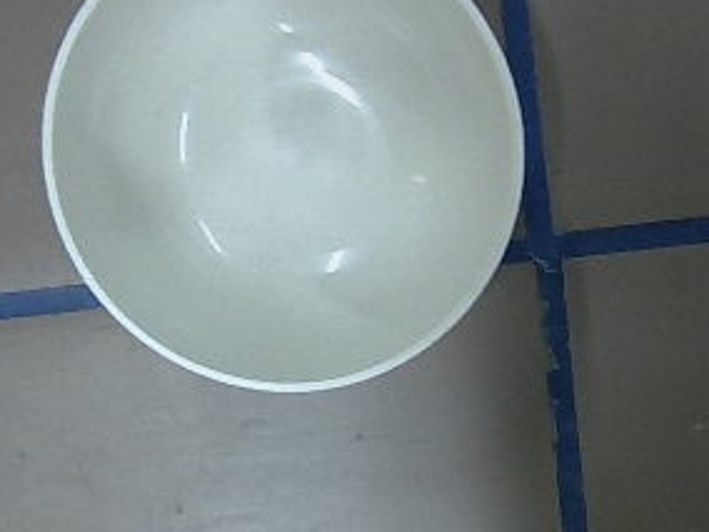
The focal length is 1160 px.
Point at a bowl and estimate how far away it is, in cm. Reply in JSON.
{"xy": [285, 156], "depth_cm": 43.2}
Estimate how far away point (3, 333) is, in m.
0.444
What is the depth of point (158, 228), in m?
0.422
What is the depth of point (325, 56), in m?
0.417
